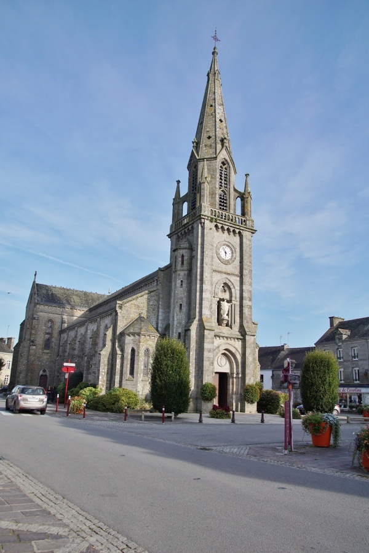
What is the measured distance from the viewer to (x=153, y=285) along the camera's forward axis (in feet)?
126

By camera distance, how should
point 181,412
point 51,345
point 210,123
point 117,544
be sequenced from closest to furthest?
point 117,544, point 181,412, point 210,123, point 51,345

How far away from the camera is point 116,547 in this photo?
181 inches

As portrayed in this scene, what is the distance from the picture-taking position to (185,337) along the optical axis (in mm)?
32188

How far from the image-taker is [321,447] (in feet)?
46.0

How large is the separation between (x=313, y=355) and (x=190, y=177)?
19185 millimetres

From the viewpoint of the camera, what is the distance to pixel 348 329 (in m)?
52.6

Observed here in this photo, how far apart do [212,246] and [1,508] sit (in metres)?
29.4

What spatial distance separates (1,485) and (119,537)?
3.27 m

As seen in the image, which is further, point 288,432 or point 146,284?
point 146,284

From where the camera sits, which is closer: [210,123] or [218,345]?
[218,345]

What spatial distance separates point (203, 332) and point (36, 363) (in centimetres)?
3208

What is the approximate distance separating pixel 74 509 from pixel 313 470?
243 inches

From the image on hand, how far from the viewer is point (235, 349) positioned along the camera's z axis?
33375mm

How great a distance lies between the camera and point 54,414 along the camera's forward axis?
23453mm

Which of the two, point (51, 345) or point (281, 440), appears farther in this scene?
point (51, 345)

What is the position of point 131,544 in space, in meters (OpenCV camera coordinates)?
(-0.60, 3.02, 4.70)

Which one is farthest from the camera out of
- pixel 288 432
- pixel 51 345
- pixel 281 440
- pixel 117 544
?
pixel 51 345

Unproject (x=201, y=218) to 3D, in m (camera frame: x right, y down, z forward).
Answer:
(1.38, -4.73, 33.94)

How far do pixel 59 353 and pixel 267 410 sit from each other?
30730 mm

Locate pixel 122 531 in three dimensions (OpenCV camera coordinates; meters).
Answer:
(-0.75, 3.12, 5.08)

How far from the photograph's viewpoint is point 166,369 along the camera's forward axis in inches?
1005

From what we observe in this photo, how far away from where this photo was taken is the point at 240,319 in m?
34.8
